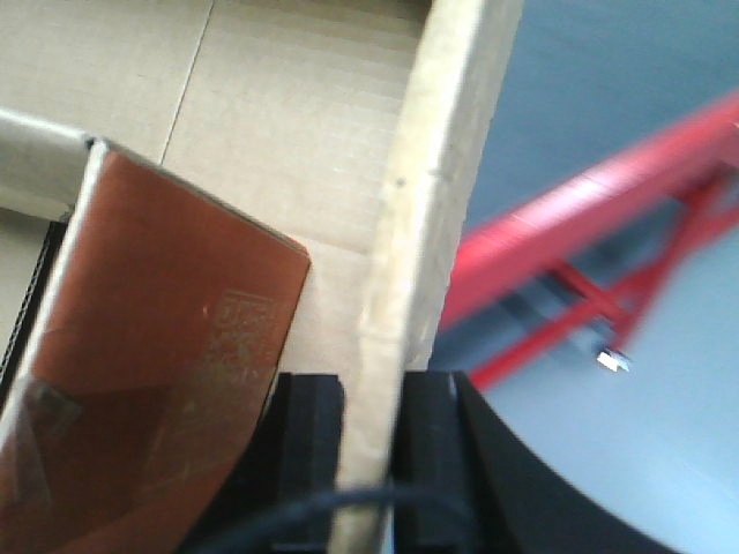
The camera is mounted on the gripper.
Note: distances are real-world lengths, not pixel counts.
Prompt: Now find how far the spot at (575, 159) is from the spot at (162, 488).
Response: 685 millimetres

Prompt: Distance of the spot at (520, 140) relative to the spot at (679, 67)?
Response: 221 millimetres

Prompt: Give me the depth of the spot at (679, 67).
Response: 742 millimetres

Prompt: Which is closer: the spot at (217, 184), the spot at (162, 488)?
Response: the spot at (162, 488)

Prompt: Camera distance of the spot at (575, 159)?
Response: 735 millimetres

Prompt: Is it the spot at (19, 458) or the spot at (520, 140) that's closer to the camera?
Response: the spot at (19, 458)

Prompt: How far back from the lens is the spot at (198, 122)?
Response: 293 millimetres

